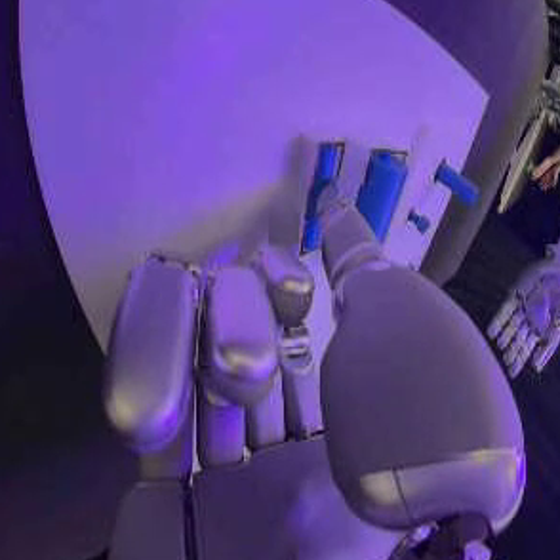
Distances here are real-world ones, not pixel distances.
As the crow flies, point (200, 46) to point (480, 130) is 14 inches.
As the crow flies, point (174, 151) to point (242, 220) is 2 inches.
As the crow flies, point (111, 119) to point (368, 80) is 5 inches.
The estimated depth of point (252, 140) from the camera is 4 inches.
Measured from the camera, point (368, 80) is 5 inches away.
